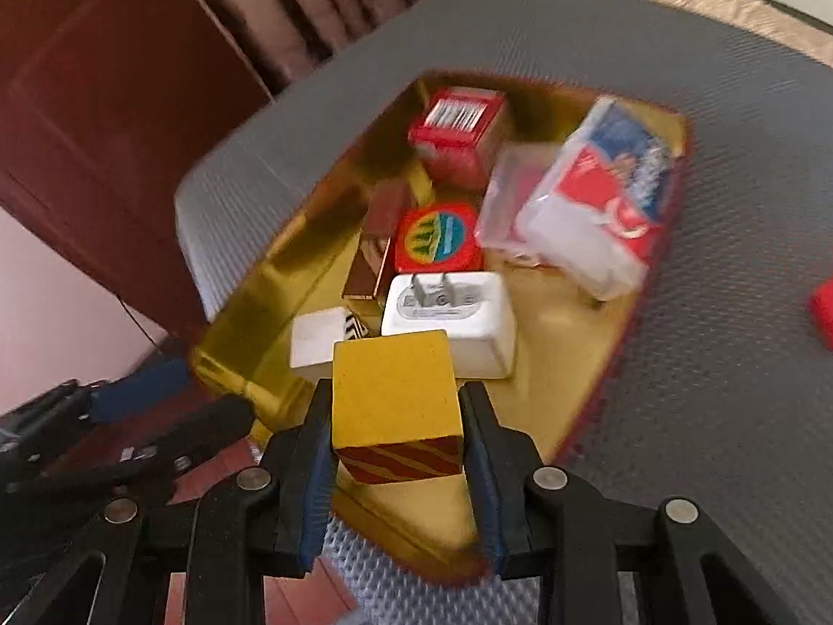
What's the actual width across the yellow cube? 2.9 cm
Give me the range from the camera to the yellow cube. 10.2 cm
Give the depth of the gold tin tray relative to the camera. 20.6 cm
